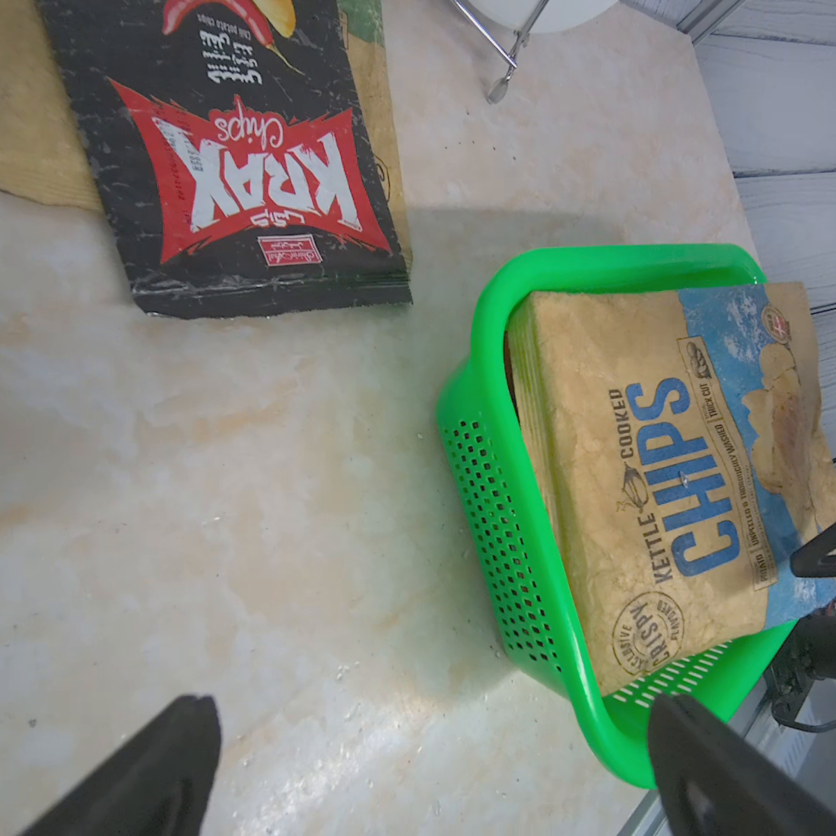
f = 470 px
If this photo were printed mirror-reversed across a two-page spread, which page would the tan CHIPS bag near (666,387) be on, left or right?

left

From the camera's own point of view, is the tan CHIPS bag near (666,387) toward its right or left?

right

